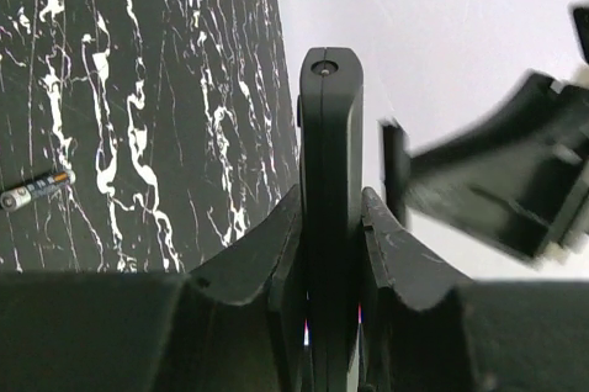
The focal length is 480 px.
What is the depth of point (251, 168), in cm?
55.5
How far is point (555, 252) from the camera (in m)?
0.26
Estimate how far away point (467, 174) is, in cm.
25.0
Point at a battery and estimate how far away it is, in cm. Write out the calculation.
Pixel: (14, 199)
Edge pixels: (0, 204), (75, 175)
Size in pixels = sqrt((75 - 0)^2 + (204 - 175)^2) = 80 px
Actual size: about 4.3 cm
Distance = focal length * actual size / size in pixels = 480 * 4.3 / 80 = 25.8 cm
